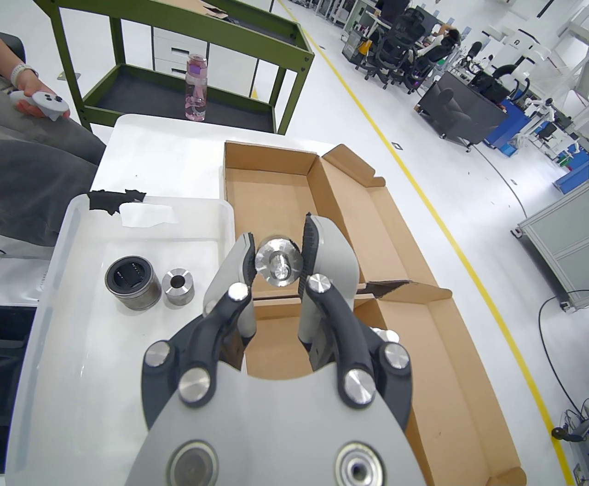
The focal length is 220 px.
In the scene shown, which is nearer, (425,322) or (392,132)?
(425,322)

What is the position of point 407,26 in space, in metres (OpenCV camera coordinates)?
(1.946, -3.332, 3.241)

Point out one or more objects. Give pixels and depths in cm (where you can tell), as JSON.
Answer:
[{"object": "dark cylindrical bearing", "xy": [132, 284]}, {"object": "small silver bushing", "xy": [179, 286], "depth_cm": 30.6}]

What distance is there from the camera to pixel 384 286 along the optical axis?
1.161 ft

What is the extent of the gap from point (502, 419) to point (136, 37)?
3.33 metres

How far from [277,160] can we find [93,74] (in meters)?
1.96

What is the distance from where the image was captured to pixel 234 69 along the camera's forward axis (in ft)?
5.52

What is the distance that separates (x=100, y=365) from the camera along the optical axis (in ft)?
0.85

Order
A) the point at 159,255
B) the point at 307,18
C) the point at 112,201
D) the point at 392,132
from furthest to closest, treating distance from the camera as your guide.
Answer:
the point at 307,18 > the point at 392,132 > the point at 159,255 > the point at 112,201

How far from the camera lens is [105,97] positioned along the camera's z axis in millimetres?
759

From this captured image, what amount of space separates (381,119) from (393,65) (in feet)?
6.36

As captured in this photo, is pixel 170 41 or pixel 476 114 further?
pixel 476 114

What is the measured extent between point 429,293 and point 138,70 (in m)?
1.28

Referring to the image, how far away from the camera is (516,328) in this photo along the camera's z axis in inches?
56.88

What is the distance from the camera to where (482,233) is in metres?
1.98

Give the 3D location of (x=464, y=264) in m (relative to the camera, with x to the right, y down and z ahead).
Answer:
(1.359, 0.237, 1.605)

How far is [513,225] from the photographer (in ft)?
7.83

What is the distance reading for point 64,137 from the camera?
497 mm
